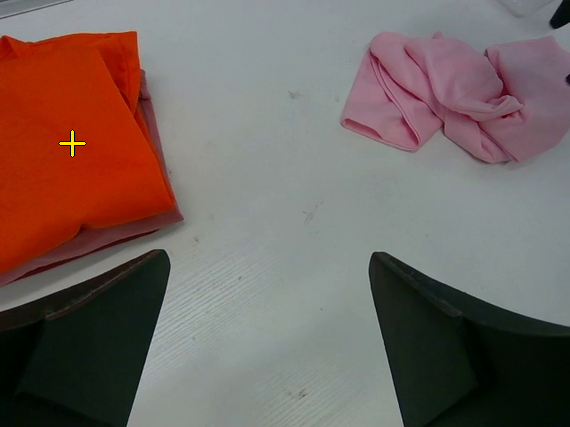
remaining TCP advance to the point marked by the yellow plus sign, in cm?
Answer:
15.5
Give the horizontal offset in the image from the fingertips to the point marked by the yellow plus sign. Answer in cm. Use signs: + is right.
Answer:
-17.5
